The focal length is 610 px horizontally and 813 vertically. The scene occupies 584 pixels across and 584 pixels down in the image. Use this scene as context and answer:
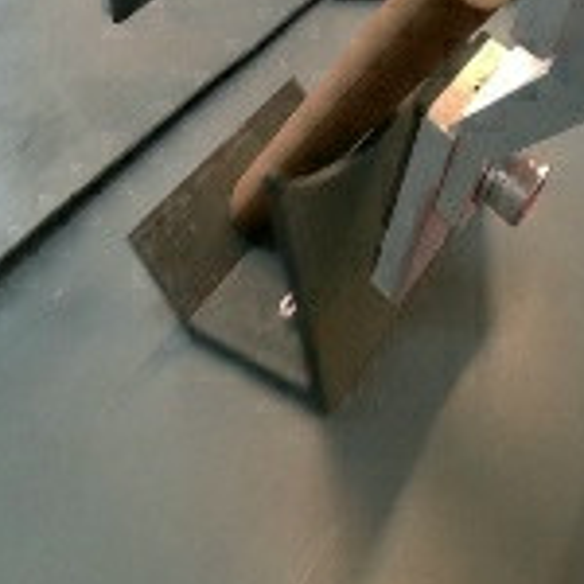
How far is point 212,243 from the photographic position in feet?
0.93

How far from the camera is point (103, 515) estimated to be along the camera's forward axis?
0.720 feet

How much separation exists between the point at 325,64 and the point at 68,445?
0.27m

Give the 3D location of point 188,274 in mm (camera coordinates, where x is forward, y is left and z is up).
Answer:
(275, 47, 6)

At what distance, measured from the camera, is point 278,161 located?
9.78 inches

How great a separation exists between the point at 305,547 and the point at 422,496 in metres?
0.04

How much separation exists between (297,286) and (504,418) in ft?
0.24

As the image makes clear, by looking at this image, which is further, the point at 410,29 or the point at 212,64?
the point at 212,64

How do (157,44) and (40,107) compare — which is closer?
(40,107)

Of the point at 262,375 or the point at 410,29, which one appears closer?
the point at 410,29

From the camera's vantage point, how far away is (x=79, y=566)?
208 mm

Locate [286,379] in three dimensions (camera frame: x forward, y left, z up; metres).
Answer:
(0.234, 0.003, -0.024)

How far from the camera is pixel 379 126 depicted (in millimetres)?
220

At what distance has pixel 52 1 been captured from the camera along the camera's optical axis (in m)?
0.41

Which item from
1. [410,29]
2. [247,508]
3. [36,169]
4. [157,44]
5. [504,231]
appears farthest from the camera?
[157,44]

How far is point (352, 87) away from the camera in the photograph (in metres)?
0.20

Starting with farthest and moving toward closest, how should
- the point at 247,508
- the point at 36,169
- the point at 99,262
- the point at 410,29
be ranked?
the point at 36,169 → the point at 99,262 → the point at 247,508 → the point at 410,29

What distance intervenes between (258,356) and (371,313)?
0.04 metres

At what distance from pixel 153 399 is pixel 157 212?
0.07m

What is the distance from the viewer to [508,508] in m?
0.19

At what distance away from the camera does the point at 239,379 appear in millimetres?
249

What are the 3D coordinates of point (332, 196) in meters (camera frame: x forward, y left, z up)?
(0.204, -0.013, 0.024)

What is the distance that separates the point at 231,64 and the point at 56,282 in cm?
20.0
